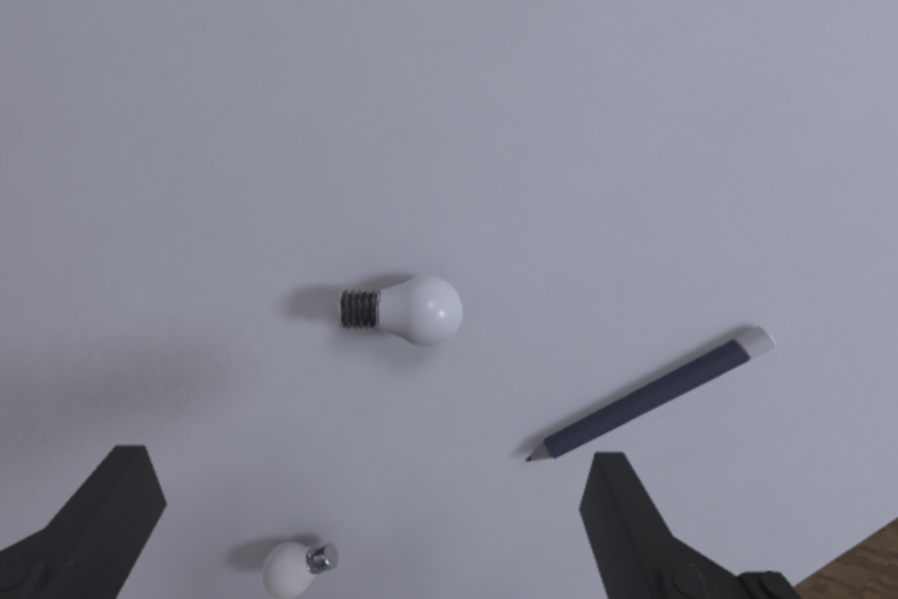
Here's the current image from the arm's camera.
sideways move to the marker seen at column 657, row 393:
right 0.121 meters
the bulb seen at column 296, row 568 approach depth from the jaw tips:
0.086 meters
the bulb seen at column 296, row 568 height off gripper centerline, wrist view:
down 0.178 meters
the bulb seen at column 404, row 310 fingertip range:
0.083 meters
left or right from the jaws to the bulb seen at column 296, row 568:
left
jaw alignment to the spot at pixel column 208, row 247:
left 0.080 meters; up 0.012 meters
